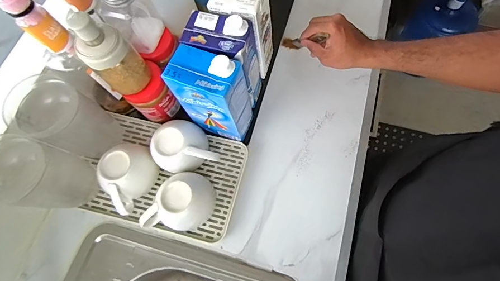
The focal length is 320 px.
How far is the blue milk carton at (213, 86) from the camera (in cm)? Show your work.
Edge pixels: (163, 77), (252, 104)
Actual span ~ 15.3 cm
Span in pixels = sqrt((252 - 163)**2 + (104 - 77)**2) = 93 px
Depth = focal length * actual span / span in pixels = 320 * 15.3 / 93 = 52.6 cm
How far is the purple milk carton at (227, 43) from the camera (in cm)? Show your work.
Edge pixels: (188, 18), (262, 82)
Actual span ~ 16.3 cm
Span in pixels = sqrt((262 - 188)**2 + (82 - 18)**2) = 98 px
Depth = focal length * actual span / span in pixels = 320 * 16.3 / 98 = 53.2 cm
